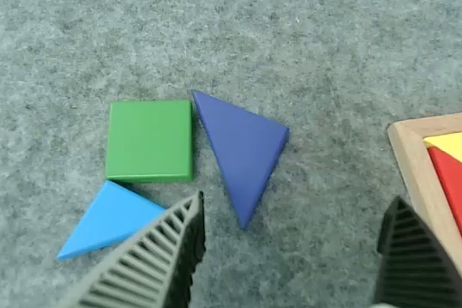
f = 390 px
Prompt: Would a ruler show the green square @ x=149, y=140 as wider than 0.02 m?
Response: Yes.

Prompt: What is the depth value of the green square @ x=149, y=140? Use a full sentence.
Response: The green square @ x=149, y=140 has a depth from the camera of 0.161 m.

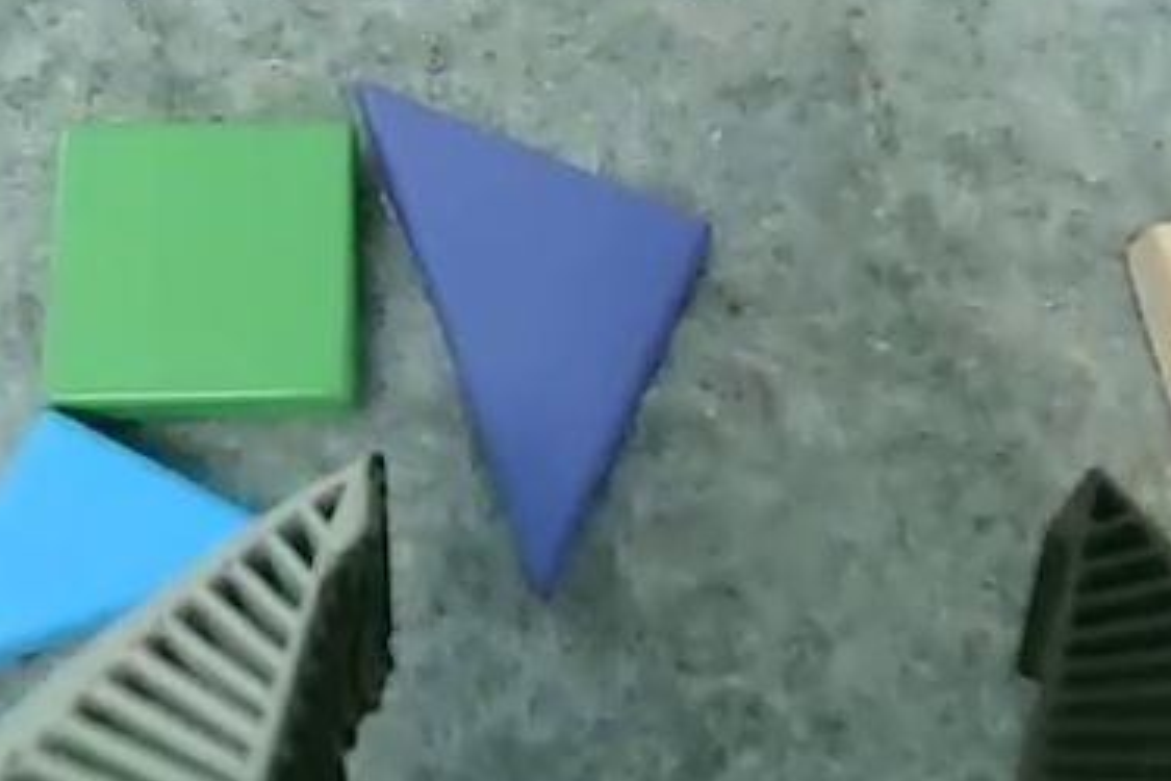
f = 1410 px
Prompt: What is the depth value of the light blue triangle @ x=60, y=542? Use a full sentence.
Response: The light blue triangle @ x=60, y=542 has a depth from the camera of 0.148 m.

